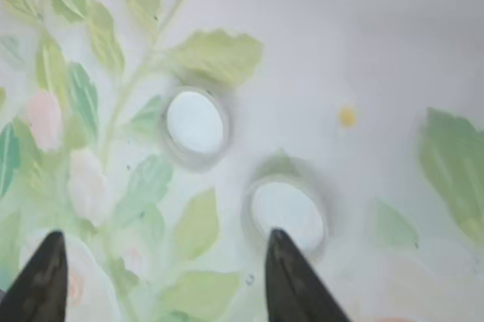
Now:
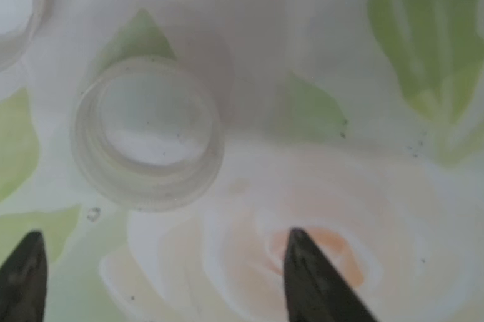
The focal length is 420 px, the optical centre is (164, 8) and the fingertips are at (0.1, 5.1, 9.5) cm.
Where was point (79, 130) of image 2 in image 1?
[243, 218]
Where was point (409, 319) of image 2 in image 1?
out of view
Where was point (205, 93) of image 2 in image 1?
[319, 202]
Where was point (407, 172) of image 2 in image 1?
[471, 284]
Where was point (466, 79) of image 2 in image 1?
out of view
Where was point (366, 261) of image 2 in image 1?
out of view
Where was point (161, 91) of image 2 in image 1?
[292, 198]
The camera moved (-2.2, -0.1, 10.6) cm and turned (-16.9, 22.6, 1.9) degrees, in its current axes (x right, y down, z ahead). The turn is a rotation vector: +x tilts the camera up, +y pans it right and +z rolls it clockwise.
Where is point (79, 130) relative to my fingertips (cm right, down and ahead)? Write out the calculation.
Match in image 1: (243, 218)
Lens distortion: small, but non-square pixels can throw off triangulation
Depth by eye ≈ 12.3 cm
Right of the camera ≈ -2.5 cm
Down from the camera ≈ 3.3 cm
From the fingertips = (right, down, depth) − fingertips = (-2.5, 3.3, 12.3) − (0.1, 5.1, 9.5) = (-2.6, -1.8, 2.8) cm
Between the fingers? no
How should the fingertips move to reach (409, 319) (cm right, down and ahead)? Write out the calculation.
Match in image 1: out of view, so can't triangulate
Depth by eye ≈ 13.4 cm
Right of the camera ≈ 7.9 cm
Down from the camera ≈ 9.3 cm
From the fingertips = (right, down, depth) − fingertips = (7.9, 9.3, 13.4) − (0.1, 5.1, 9.5) = (7.8, 4.2, 3.9) cm
Between the fingers? no
